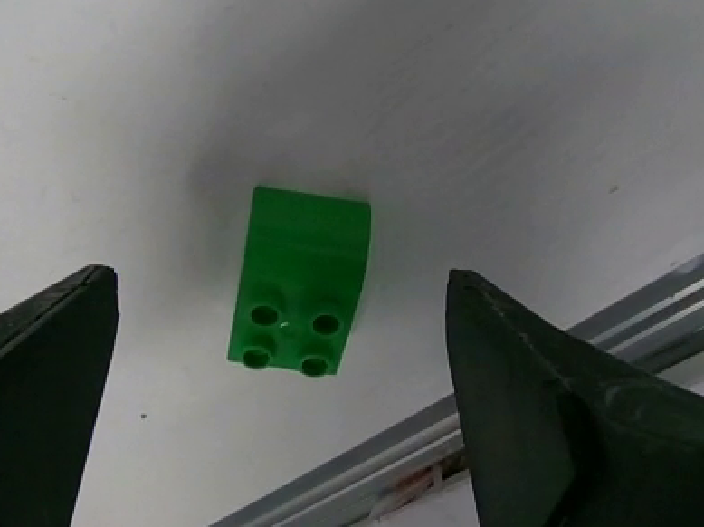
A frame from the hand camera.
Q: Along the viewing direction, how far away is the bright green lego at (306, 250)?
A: 17.4 cm
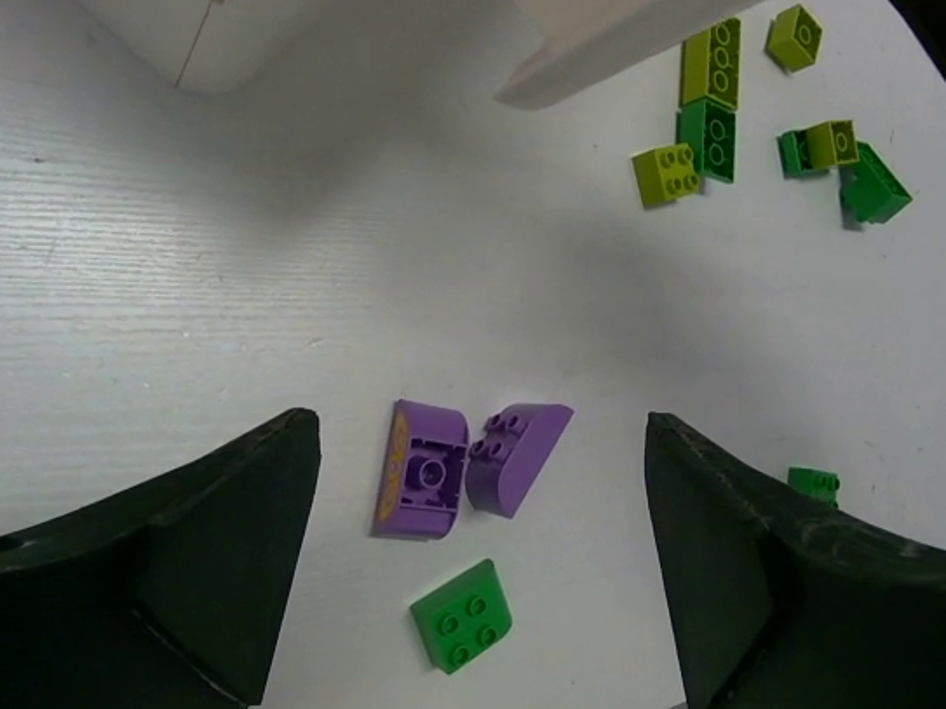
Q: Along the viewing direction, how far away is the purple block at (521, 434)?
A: 33.0 cm
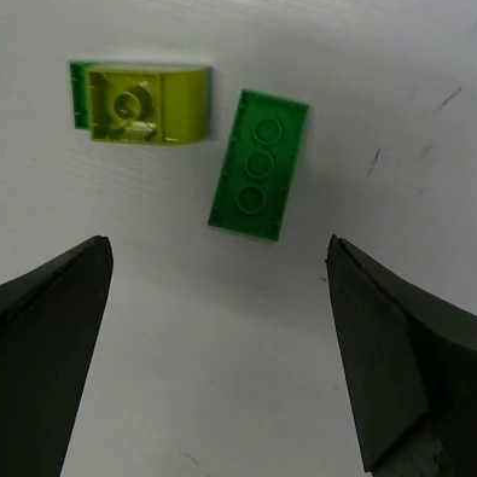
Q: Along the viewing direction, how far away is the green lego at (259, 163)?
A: 21.0 cm
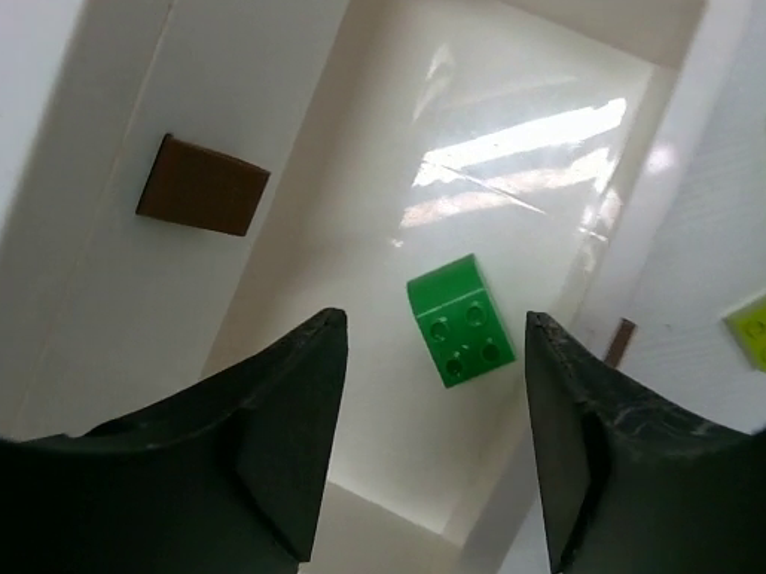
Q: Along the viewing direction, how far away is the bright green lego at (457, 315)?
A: 23.9 cm
